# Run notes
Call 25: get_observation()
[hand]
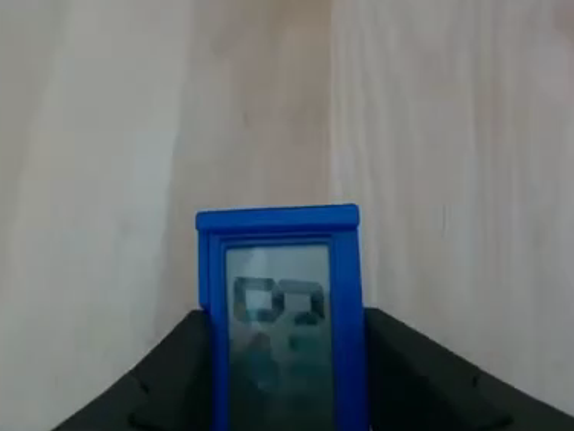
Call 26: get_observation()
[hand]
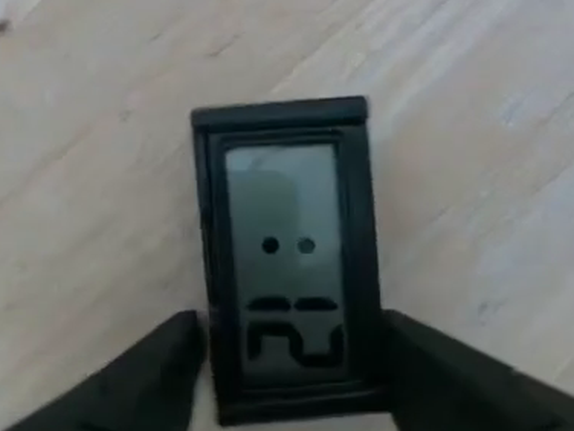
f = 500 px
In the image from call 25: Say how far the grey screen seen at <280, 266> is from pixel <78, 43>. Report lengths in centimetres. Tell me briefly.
Just about 12 cm.
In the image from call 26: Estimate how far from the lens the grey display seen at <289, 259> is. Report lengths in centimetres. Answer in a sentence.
That's 9 cm.
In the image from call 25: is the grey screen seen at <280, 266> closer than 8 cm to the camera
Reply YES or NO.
NO
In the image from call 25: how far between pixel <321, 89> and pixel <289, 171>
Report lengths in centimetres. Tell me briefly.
3 cm
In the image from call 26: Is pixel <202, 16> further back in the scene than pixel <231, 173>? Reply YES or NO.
YES
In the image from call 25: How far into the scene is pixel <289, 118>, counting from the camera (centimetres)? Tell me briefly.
16 cm from the camera.
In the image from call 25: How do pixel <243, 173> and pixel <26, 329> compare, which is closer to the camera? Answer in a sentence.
Pixel <26, 329> is closer.
